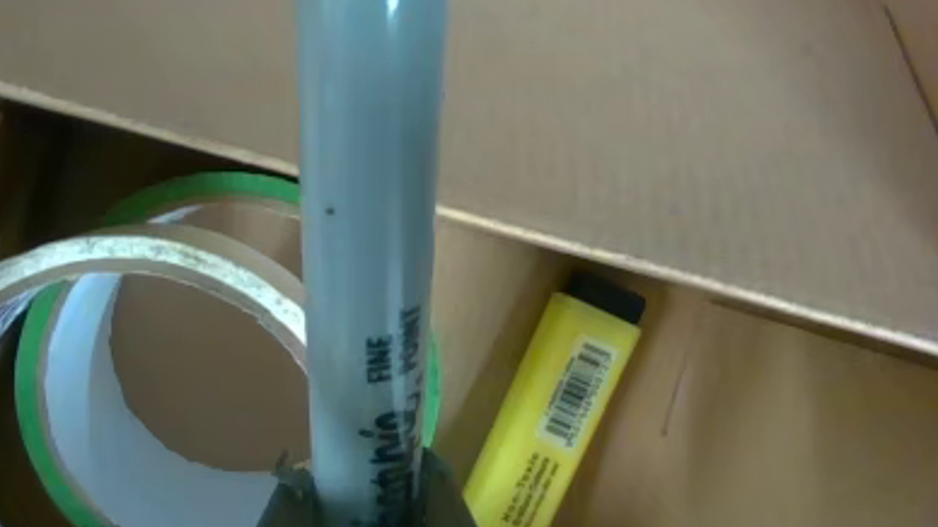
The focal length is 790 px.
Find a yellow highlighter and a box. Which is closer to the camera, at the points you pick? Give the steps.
Yellow highlighter: pixel (588, 325), depth ≈ 20.7 cm
Box: pixel (798, 107), depth ≈ 15.7 cm
Comparison: 15.7 < 20.7
Closer to the camera: box
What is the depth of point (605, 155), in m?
0.137
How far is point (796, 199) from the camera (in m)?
0.141
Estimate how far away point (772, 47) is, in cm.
16.8
